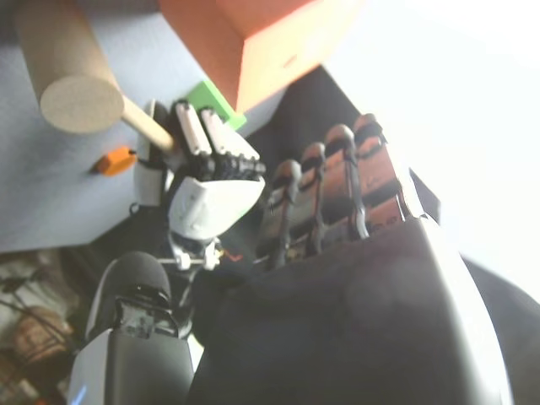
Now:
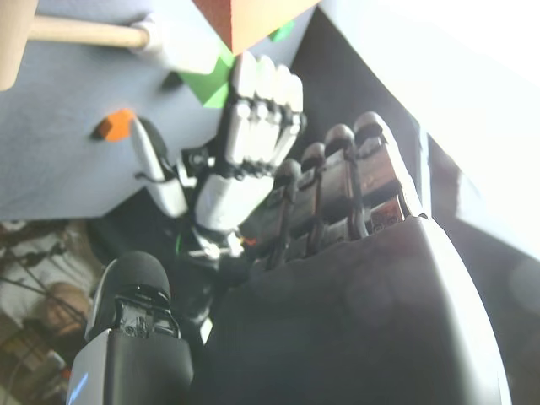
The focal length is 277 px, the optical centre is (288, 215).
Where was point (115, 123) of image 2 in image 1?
[113, 160]
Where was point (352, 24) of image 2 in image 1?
[336, 65]
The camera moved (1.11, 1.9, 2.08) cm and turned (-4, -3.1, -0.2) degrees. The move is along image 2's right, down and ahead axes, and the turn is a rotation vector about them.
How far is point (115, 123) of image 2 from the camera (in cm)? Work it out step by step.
Same point in image 1: (113, 160)
Lens distortion: small
Corrected for the turn = (113, 160) rotated by (4, 3.1, 0.2) degrees = (131, 141)
Shift in y = 141 - 123 = 18 px
Pixels from centre = 141 - 215 = -74 px
Depth = (focal length · move down - pixels from centre · move ahead) / shift = (277 · 1.9 - (-74) · 2.08) / 18 = (526.3 - (-153.92)) / 18 = 680.22 / 18 = 37.8 cm
